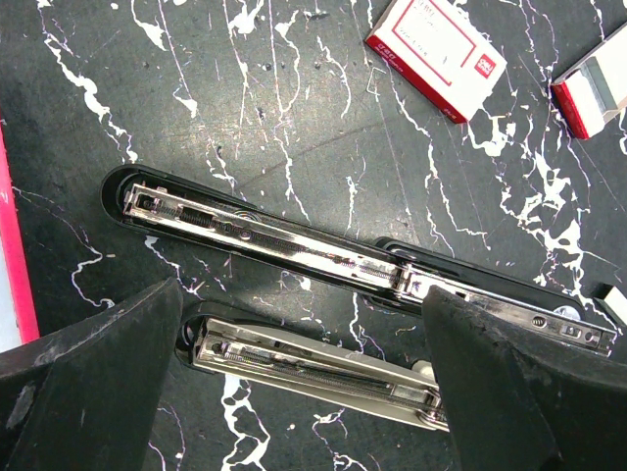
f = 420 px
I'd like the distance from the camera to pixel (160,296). It's 12.9 cm away.
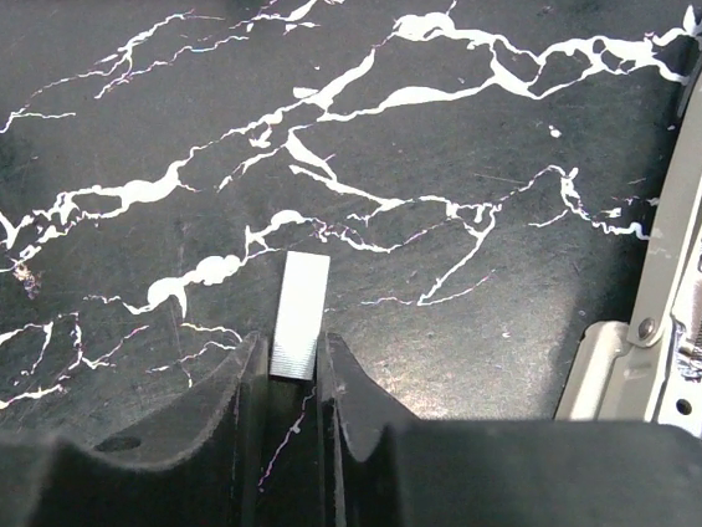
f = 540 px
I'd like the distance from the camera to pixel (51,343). It's 14.8 cm away.
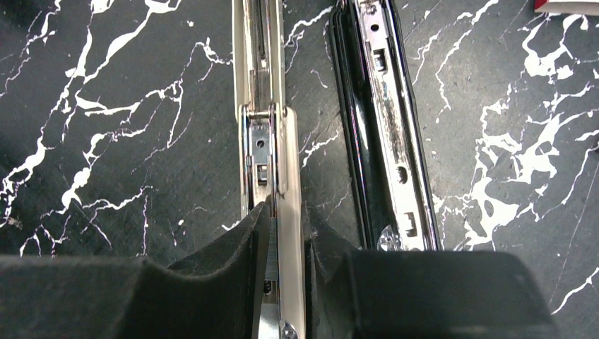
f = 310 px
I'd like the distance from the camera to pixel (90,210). It's 19.1 cm away.
